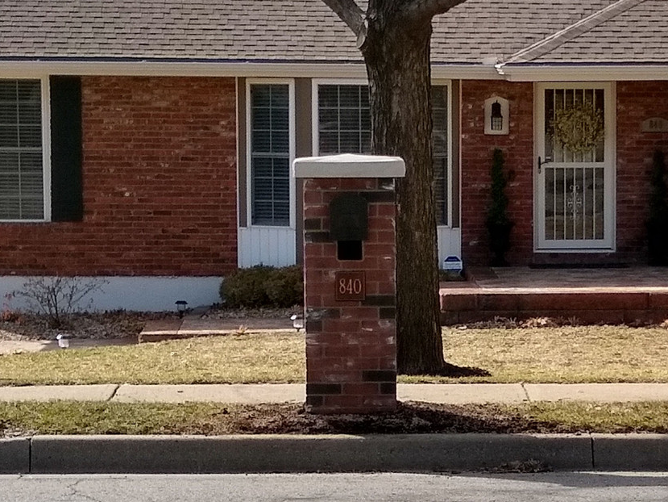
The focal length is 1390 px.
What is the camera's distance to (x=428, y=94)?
34.5ft

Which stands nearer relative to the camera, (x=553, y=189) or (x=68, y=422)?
(x=68, y=422)

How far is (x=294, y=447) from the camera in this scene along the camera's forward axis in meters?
8.28

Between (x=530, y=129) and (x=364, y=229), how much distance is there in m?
8.65

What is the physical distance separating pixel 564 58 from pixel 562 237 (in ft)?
8.06

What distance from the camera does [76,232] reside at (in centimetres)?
1641

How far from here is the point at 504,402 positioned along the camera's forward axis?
372 inches

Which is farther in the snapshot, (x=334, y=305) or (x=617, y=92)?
(x=617, y=92)

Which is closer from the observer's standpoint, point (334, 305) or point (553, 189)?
point (334, 305)

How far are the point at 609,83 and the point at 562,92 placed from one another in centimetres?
59

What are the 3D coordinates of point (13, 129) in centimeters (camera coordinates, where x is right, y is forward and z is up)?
(-375, 1632, 142)

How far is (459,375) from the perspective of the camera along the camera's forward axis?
10.8 meters

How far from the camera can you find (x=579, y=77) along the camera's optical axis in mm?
16154

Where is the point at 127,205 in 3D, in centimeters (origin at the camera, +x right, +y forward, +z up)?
(-244, 1644, 54)

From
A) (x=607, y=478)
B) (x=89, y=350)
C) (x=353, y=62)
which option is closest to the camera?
(x=607, y=478)

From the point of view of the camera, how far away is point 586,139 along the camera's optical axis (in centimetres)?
1725

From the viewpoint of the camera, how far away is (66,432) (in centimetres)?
847

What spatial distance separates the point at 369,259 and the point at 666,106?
30.9ft

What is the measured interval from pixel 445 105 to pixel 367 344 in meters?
8.43

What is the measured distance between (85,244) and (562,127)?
6.01m

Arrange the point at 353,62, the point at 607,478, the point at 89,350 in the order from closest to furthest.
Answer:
1. the point at 607,478
2. the point at 89,350
3. the point at 353,62

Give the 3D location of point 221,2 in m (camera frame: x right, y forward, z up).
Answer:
(-1.42, 17.58, 3.13)

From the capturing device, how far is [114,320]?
16.0 m
